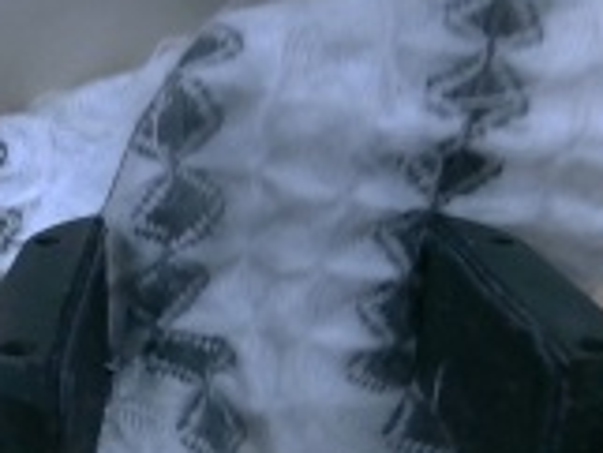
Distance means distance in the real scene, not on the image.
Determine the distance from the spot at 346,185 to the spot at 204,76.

Approx. 2.0 centimetres.

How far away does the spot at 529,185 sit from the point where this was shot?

Approx. 9.4 centimetres.

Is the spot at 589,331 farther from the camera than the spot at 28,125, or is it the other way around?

The spot at 28,125.

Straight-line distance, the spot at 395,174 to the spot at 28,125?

Approx. 4.5 centimetres.

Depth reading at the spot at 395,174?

Approx. 9.3 centimetres.

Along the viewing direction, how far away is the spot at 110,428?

Approx. 9.0 centimetres.

